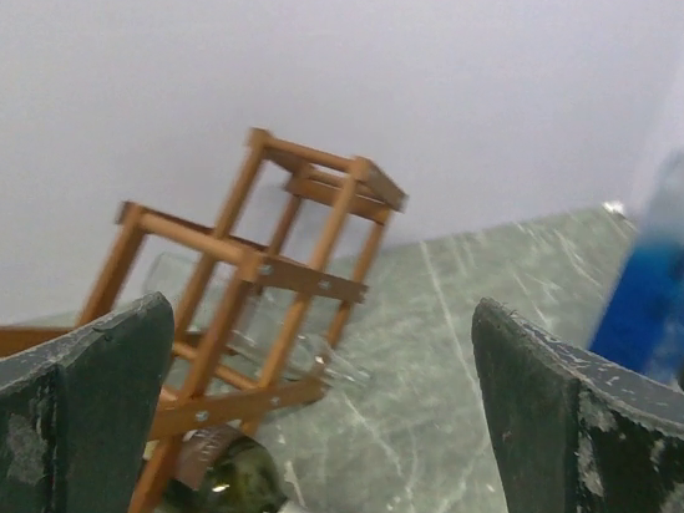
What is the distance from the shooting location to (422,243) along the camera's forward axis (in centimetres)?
77.4

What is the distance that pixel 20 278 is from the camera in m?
0.606

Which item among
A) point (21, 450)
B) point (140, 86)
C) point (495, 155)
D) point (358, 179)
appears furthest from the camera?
point (495, 155)

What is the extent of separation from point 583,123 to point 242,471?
66.1 cm

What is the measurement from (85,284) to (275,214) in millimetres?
240

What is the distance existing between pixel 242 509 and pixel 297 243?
38.4 cm

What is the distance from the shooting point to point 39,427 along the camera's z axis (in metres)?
0.081

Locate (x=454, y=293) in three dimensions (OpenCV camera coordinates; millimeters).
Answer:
(144, 47, 690)

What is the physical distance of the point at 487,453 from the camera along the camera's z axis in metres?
0.508

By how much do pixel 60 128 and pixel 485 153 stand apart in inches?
20.49

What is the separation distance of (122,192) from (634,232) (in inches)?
28.54

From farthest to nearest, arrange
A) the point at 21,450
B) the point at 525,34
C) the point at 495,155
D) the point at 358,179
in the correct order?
1. the point at 495,155
2. the point at 525,34
3. the point at 358,179
4. the point at 21,450

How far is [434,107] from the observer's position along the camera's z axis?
66.7 centimetres

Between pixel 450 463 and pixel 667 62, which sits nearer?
pixel 450 463

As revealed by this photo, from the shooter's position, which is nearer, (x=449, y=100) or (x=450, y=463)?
(x=450, y=463)

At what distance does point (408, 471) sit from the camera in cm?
49.2

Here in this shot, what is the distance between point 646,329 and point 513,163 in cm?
35.6

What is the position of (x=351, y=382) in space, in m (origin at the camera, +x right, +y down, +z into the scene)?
(0.011, 0.133, 0.571)

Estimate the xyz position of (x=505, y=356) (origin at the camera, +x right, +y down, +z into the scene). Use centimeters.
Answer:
(3.7, 2.3, 12.1)

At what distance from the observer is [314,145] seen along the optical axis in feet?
2.105

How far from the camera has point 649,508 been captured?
68 mm

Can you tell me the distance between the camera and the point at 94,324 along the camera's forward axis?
0.114 m
